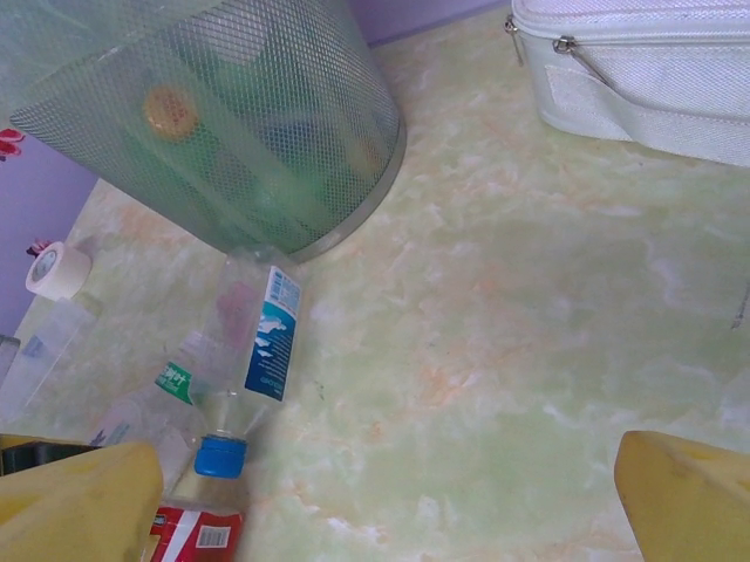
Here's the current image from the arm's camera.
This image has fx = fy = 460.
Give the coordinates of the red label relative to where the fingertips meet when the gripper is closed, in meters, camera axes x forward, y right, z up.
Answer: (0.169, -0.108, -0.108)
